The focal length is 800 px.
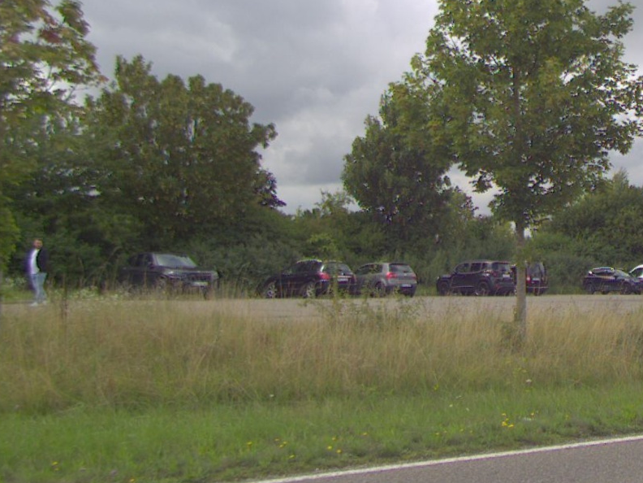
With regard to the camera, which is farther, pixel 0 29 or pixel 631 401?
pixel 0 29

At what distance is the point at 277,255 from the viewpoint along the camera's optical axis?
36.4 metres

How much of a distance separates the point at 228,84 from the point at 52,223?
1090cm

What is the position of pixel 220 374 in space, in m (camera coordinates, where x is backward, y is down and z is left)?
(-8.98, 1.37, 1.04)

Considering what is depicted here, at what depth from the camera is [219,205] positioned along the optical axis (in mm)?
38857

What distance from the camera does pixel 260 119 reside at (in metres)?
39.9

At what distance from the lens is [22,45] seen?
34.0 feet

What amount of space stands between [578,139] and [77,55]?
7461 millimetres

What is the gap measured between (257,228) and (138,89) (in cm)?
836

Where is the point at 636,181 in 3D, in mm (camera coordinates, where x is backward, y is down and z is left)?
(-55164, -4209, -22809)

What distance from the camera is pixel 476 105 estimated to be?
1225 cm

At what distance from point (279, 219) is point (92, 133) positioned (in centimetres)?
1029

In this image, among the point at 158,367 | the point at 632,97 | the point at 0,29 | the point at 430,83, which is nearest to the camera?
the point at 158,367

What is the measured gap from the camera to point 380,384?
9353mm

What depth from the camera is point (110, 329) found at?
11.3 m

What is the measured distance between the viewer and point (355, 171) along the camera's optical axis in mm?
47024

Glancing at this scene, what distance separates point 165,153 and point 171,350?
27.6 metres

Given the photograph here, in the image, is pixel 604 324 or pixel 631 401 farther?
pixel 604 324

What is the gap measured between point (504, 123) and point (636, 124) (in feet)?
7.41

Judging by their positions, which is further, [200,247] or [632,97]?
[200,247]

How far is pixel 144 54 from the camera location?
3803 centimetres

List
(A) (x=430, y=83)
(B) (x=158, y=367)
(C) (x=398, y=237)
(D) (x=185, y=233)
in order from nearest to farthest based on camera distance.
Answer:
(B) (x=158, y=367), (A) (x=430, y=83), (D) (x=185, y=233), (C) (x=398, y=237)

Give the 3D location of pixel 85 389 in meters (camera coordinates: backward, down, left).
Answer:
(-8.41, 1.39, 2.23)
